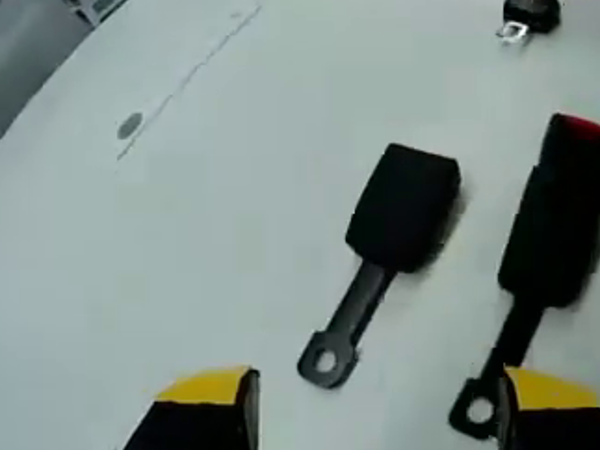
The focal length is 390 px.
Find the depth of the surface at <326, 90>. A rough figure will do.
Roughly 343 mm from the viewpoint.
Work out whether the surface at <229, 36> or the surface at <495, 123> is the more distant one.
The surface at <229, 36> is more distant.
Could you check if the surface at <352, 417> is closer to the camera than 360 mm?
yes
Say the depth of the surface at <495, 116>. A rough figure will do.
261 mm or so.
